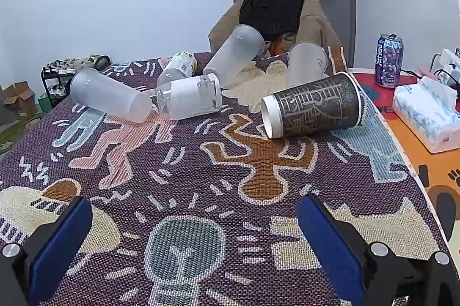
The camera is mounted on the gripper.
measured depth of the drink can seen at (389, 46)	41.8 cm
the dark patterned paper cup depth (from camera)	32.0 cm
the small bottle seen at (185, 97) width, estimated	6.6 cm
the small bottle seen at (185, 97) length estimate	11.0 cm
